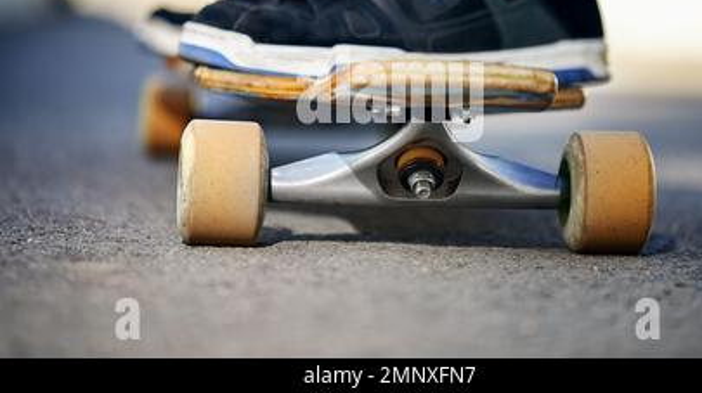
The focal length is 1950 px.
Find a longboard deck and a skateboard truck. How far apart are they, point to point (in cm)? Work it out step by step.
Longboard deck: at (406, 87), depth ≈ 113.0 cm
Skateboard truck: at (413, 168), depth ≈ 117.0 cm
Difference across the image ≈ 4.8 cm
Depth difference = 117.0 − 113.0 = 4.0 cm
Straight-line distance = √(difference across the image² + depth difference²) = √(4.8² + 4.0²) = 6.2 cm
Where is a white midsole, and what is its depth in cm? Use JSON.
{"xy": [351, 54], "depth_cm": 119.5}
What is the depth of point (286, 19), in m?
1.213
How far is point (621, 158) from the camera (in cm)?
114.8
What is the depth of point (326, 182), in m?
1.165
